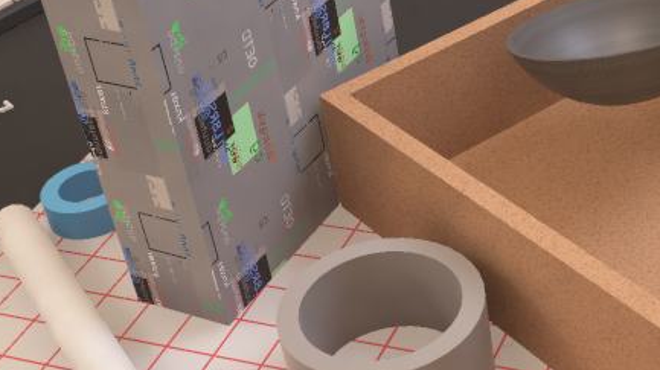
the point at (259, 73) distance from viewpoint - 687 mm
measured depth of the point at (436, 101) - 765 mm
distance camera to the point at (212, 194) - 673 mm
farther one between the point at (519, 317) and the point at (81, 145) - the point at (81, 145)
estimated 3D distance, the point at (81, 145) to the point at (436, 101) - 247 mm
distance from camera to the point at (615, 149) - 769 mm
